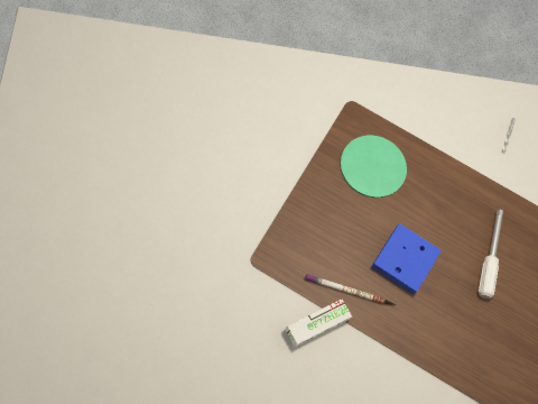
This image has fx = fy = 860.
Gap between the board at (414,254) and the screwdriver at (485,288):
6 centimetres
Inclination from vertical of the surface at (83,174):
90 degrees
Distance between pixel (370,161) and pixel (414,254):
15 centimetres
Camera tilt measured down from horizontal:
67 degrees
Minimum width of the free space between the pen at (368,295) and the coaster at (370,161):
13 centimetres
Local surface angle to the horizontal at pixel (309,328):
0 degrees
